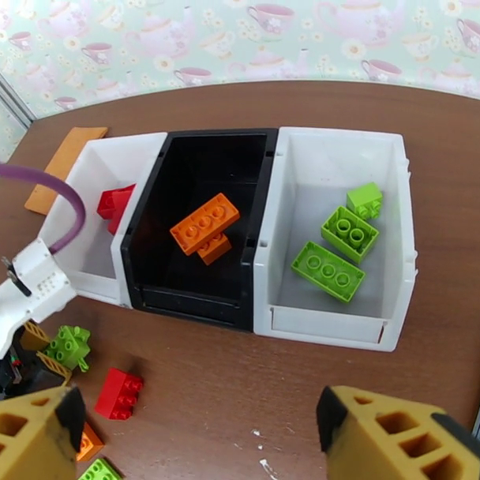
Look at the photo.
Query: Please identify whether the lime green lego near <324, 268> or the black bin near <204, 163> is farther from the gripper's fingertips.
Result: The black bin
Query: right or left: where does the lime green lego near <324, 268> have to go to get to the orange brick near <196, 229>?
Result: Left
